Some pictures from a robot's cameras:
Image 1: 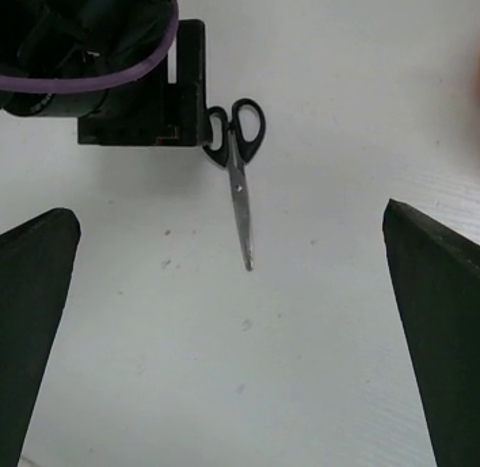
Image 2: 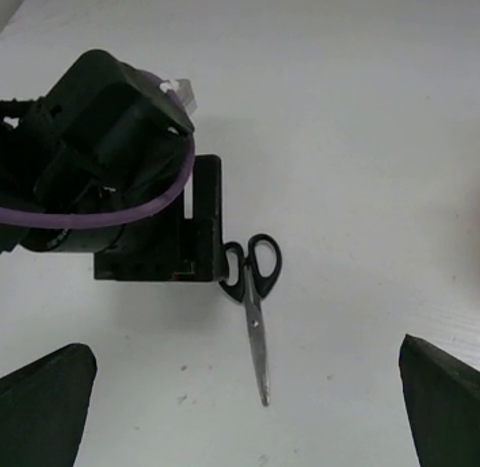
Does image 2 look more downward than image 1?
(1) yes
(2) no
2
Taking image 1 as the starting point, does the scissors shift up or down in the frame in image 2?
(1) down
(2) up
1
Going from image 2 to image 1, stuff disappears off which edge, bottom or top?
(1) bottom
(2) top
2
